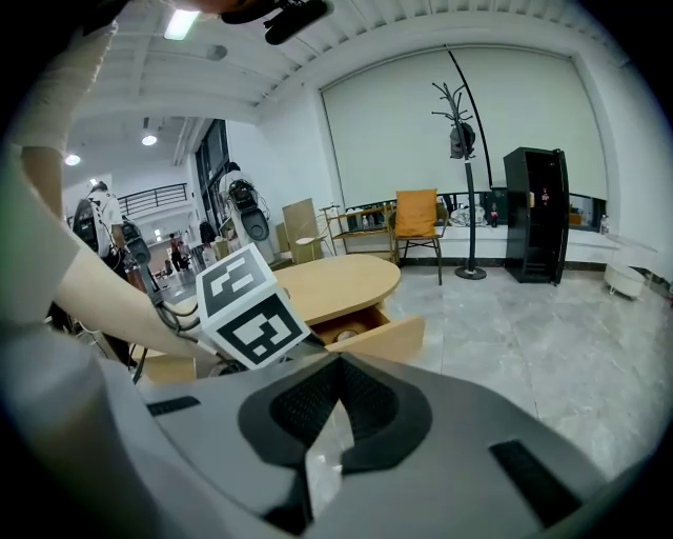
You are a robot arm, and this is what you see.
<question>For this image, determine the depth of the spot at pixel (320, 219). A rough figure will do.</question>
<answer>210 centimeters from the camera.</answer>
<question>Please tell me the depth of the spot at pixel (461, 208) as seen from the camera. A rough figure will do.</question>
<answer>Maybe 136 centimeters.</answer>
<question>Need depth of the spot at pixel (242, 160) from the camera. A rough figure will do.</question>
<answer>I'd estimate 244 centimeters.</answer>
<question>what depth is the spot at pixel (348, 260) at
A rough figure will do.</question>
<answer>Roughly 68 centimeters from the viewpoint.</answer>
